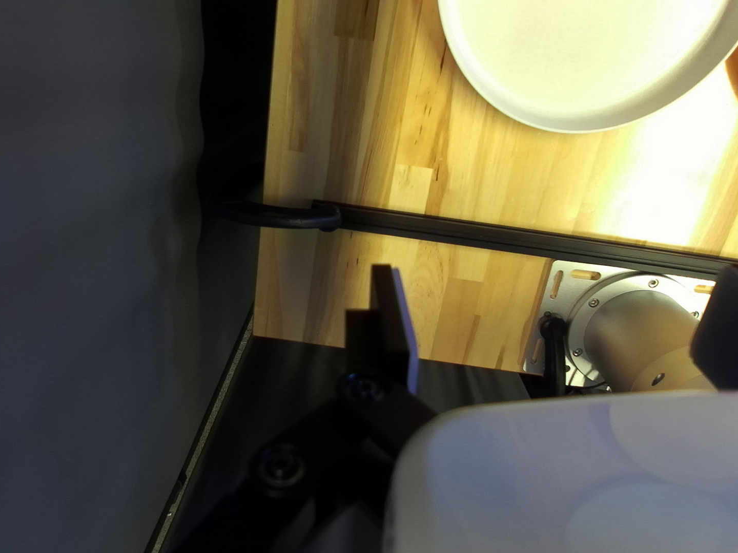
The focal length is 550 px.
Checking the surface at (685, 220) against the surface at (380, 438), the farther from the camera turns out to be the surface at (685, 220).
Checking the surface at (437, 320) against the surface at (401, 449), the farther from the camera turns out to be the surface at (437, 320).
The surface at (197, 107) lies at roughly 22.0 inches from the camera.
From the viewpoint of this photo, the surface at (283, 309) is 21.9 inches away.
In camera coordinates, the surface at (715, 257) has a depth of 21.2 inches.
